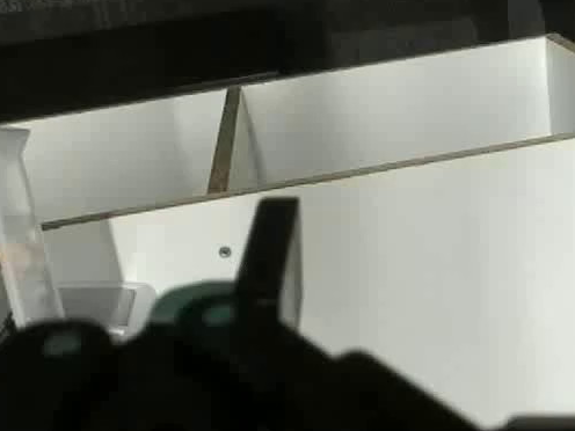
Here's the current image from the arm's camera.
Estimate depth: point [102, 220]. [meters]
0.51
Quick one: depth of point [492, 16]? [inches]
45
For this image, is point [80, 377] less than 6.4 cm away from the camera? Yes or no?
no
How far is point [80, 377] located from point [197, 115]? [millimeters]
695
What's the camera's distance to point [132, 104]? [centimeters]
79
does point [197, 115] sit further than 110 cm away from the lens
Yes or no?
no
